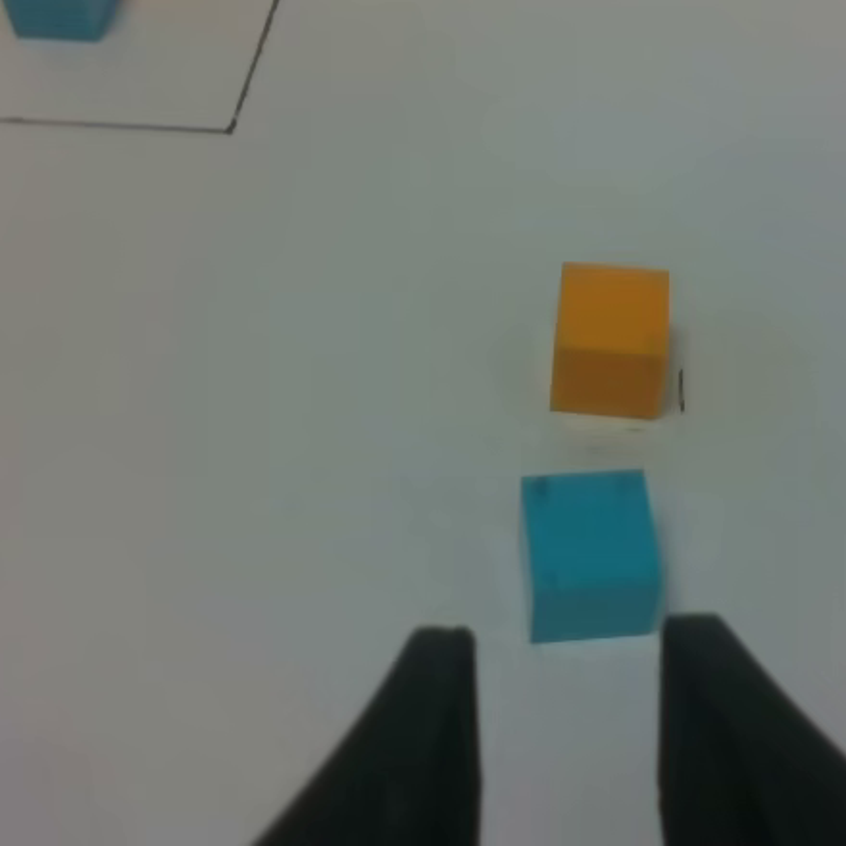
Query: In the real world, how wide is the orange cube at (612,345), in meters?
Result: 0.039
Query: Is the breadth of the blue cube at (589,537) smaller than 0.08 m? Yes or no?
Result: Yes.
Query: So how far is the orange cube at (612,345) from the blue cube at (589,537), in meters?
Result: 0.075
